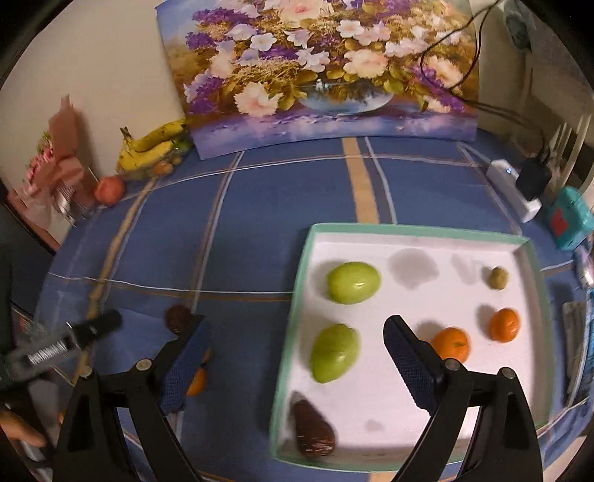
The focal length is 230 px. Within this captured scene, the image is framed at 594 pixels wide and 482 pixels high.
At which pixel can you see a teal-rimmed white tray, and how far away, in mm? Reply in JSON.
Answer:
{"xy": [408, 229], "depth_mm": 216}

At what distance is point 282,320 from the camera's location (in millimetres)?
217

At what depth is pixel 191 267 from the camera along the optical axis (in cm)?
27.2

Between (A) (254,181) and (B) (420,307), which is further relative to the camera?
(A) (254,181)

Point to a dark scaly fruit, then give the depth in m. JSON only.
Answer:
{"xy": [312, 430], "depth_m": 0.136}

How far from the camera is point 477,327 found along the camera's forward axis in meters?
0.17

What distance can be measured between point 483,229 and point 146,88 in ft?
2.28

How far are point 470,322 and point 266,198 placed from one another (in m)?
0.30

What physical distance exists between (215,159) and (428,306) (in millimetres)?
434

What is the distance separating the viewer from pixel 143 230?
335 millimetres

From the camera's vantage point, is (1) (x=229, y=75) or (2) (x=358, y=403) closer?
(2) (x=358, y=403)

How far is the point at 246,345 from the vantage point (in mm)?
208

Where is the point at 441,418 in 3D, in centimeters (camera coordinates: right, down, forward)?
(4.2, 4.8, 4.3)

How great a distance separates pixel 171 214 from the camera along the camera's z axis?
0.34m

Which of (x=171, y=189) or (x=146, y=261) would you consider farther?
(x=171, y=189)

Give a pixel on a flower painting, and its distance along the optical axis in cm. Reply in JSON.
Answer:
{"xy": [327, 74], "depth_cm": 28.9}

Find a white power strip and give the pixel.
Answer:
[516,193]

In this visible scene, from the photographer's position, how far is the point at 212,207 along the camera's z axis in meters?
0.32

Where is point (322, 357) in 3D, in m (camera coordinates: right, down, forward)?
(0.020, 0.079, 0.160)

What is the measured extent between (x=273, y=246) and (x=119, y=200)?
0.45 m

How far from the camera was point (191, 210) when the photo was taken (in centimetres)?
33.1

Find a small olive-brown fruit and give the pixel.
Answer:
(498,278)
